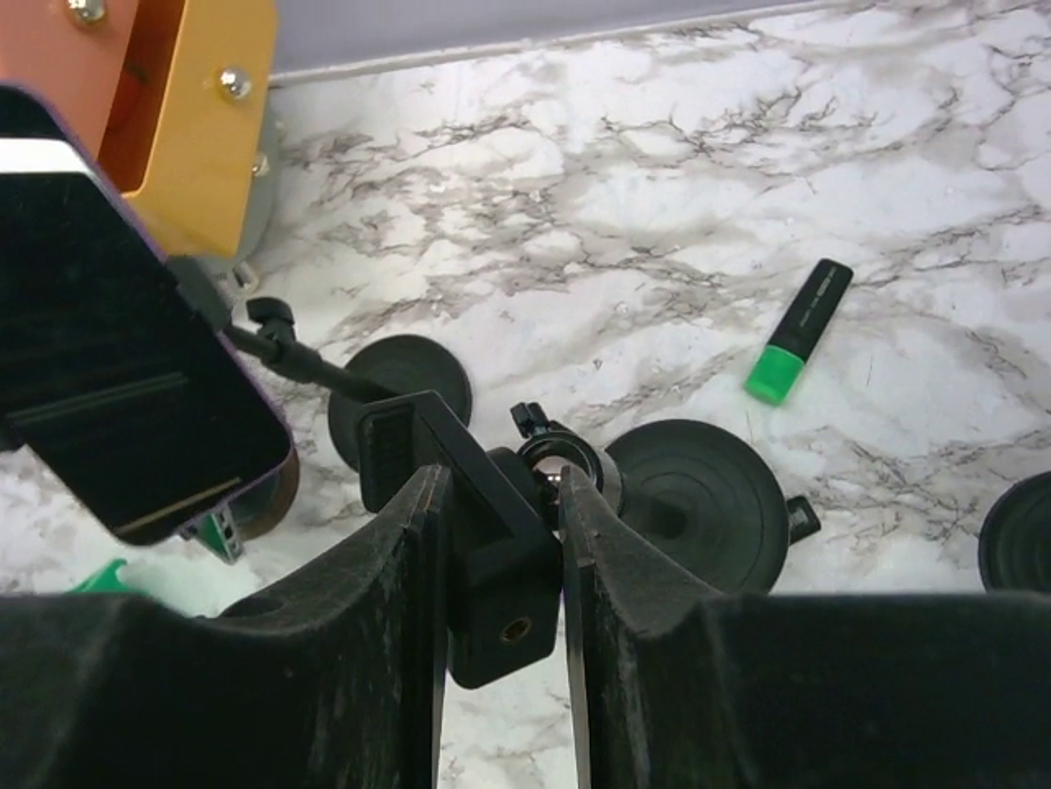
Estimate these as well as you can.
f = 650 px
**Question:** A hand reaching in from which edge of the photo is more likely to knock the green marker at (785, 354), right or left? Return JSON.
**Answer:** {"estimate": "right"}

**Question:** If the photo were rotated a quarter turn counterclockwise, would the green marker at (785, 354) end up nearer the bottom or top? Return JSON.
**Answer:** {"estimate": "top"}

